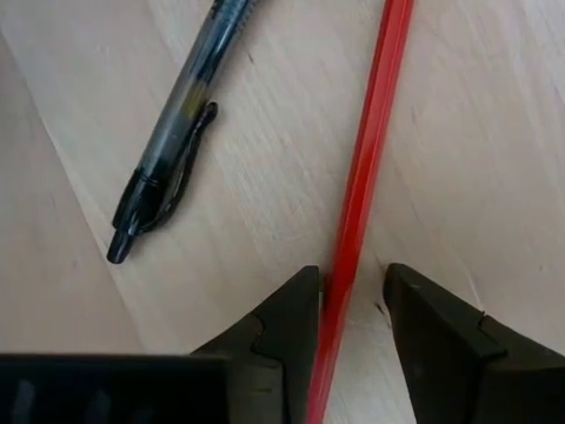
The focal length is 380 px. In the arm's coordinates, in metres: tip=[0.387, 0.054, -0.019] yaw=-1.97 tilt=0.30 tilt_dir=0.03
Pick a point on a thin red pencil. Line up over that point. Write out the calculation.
Thin red pencil: pixel (365, 177)
Where the gripper would land: (357, 282)
Offset right in the image ~ 0.001 m
Offset up in the image ~ 0.030 m
Image right, in the arm's axes = (cos(yaw), sin(yaw)) = (cos(-1.97), sin(-1.97)) = (-0.389, -0.921)
Image up, in the arm's axes = (-sin(yaw), cos(yaw)) = (0.921, -0.389)
Move = offset right * image right + offset up * image up = 0.001 * (-0.389, -0.921) + 0.030 * (0.921, -0.389) = (0.027, -0.013) m
Goal = tip + move = (0.387, 0.054) + (0.027, -0.013) = (0.414, 0.041) m
Length of the move = sqrt(0.027**2 + (-0.013)**2) = 0.030 m
Lined up before the move (within 0.02 m)? 0.030 >= 0.02, so no
